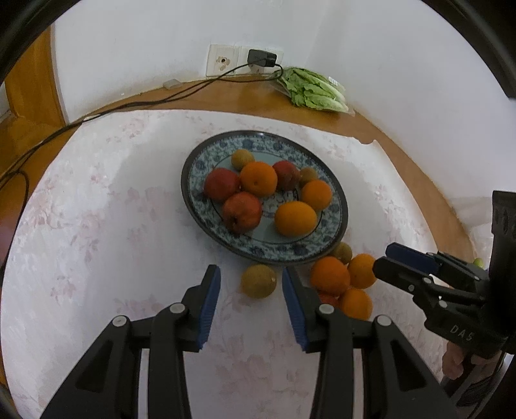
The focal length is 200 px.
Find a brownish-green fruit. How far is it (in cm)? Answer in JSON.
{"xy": [258, 282], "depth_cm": 13.3}
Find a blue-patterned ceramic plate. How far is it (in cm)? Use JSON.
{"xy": [262, 245], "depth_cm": 16.6}
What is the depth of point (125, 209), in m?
0.160
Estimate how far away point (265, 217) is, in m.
0.186
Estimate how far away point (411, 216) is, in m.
0.259
